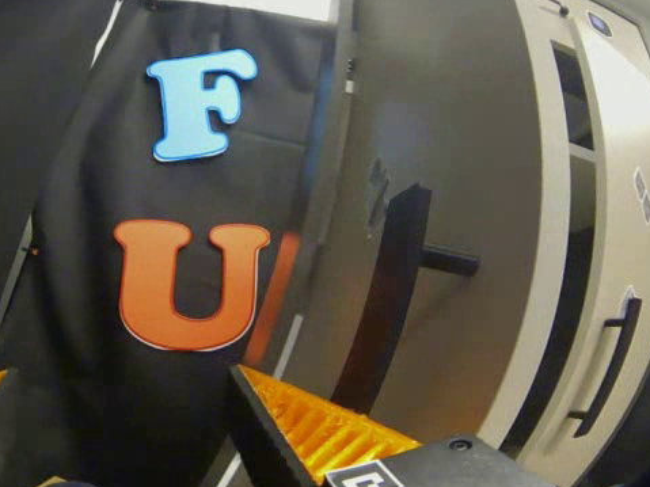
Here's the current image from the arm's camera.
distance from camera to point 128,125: 0.87 m
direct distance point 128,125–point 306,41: 0.55 m
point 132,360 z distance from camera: 0.79 m
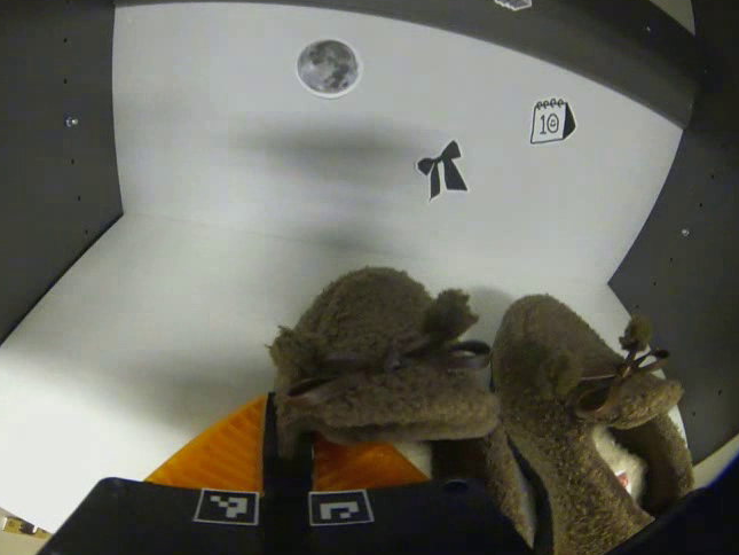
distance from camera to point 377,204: 0.29 m
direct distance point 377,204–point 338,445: 0.23 m
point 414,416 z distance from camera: 0.11 m
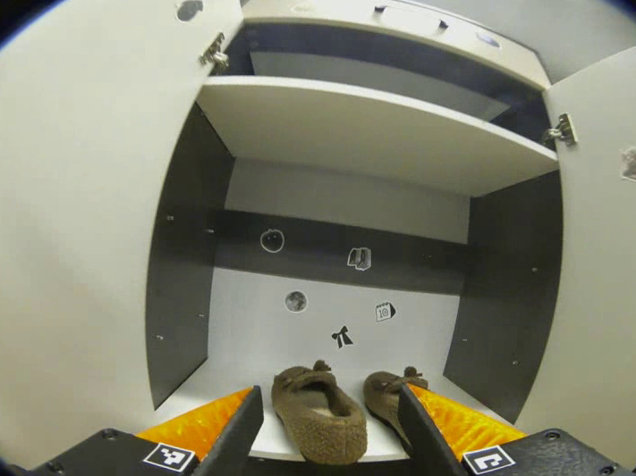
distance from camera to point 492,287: 0.43 m
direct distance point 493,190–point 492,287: 0.21 m
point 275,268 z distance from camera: 0.52 m
